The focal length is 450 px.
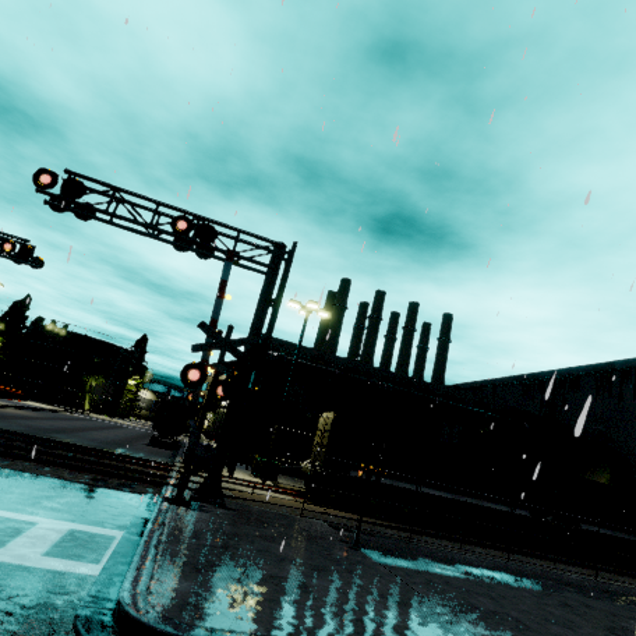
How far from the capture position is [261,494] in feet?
58.0

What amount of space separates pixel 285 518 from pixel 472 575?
5.92 m

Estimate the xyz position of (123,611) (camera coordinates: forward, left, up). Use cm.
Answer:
(508, 218, -333)

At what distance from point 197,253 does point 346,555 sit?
1074 centimetres

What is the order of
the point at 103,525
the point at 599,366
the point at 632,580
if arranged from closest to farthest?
the point at 103,525, the point at 632,580, the point at 599,366

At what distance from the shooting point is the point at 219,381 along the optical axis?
1411 cm

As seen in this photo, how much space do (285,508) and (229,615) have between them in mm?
10359

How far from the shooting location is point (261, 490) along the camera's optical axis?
787 inches

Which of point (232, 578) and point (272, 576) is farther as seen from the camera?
point (272, 576)

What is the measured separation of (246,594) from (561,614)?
7.53 m

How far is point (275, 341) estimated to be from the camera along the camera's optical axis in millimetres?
38764

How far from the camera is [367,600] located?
24.4 feet

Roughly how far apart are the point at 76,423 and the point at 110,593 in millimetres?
41512

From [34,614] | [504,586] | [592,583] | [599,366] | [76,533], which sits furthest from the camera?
[599,366]

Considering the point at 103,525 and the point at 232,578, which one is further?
the point at 103,525

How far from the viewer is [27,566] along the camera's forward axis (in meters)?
6.40

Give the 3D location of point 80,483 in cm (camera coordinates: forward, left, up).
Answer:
(1342, 700, -494)

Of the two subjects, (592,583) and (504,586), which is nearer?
(504,586)

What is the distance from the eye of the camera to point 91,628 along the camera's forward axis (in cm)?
493

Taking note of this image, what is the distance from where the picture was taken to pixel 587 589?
15043 millimetres

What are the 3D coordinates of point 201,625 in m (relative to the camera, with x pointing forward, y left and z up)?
(5.12, 1.32, -3.54)

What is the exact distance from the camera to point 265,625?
5.52 metres

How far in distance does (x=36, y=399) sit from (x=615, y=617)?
82.0 metres
